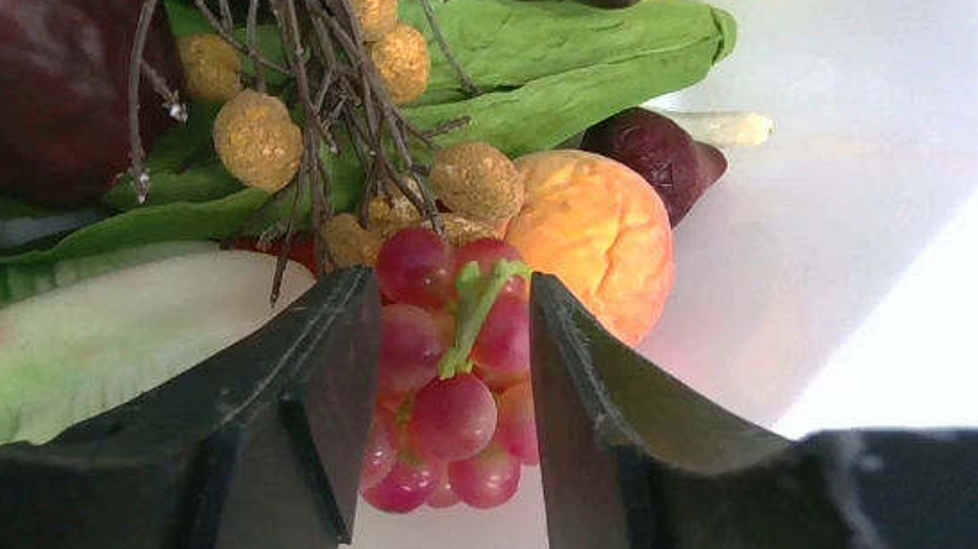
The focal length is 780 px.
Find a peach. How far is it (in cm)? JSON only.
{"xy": [589, 229], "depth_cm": 20.8}
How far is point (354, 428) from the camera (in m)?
0.126
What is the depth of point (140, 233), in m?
0.190
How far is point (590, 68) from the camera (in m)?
0.254
